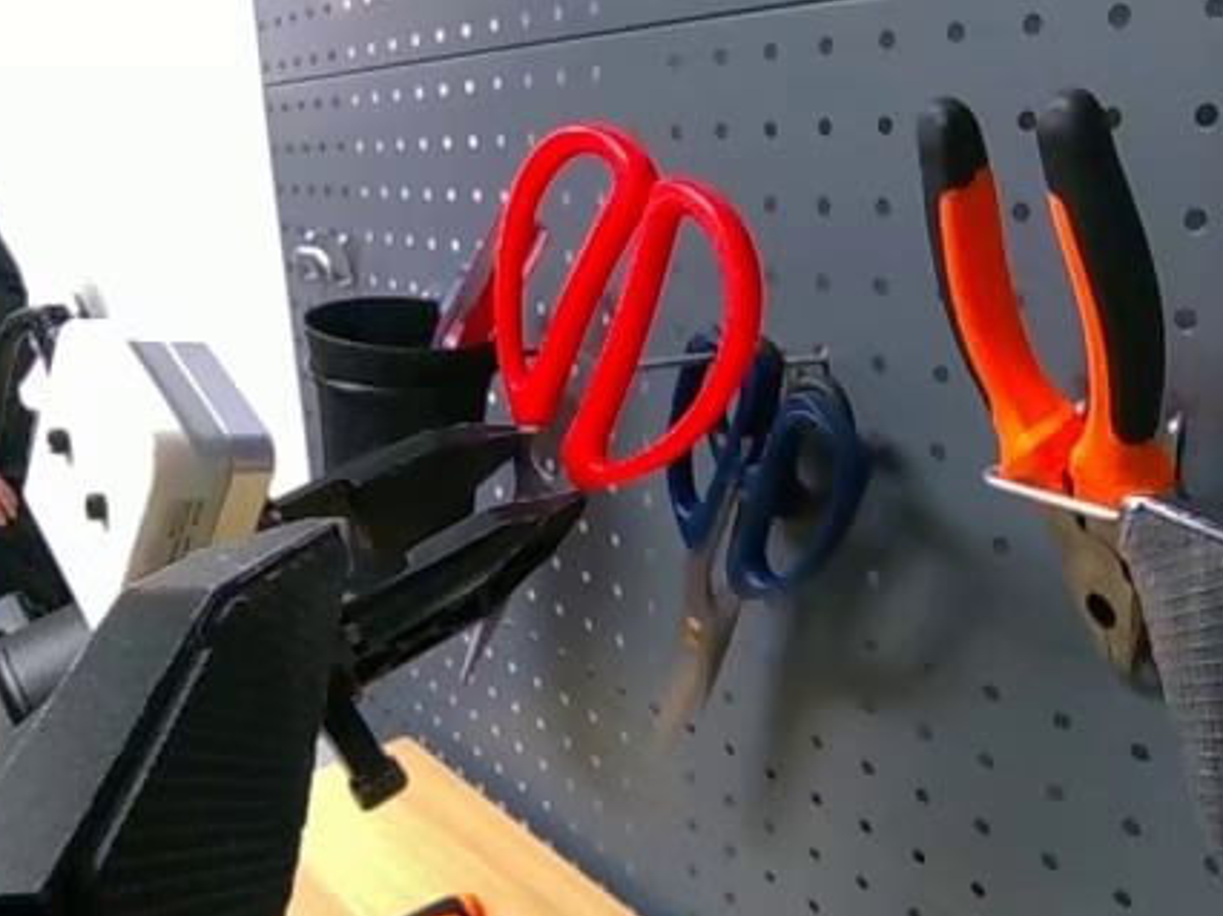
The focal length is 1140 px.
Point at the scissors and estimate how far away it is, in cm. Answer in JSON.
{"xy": [759, 486], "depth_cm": 34.9}
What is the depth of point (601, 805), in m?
0.580
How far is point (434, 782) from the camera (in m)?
0.650
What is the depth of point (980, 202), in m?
0.235
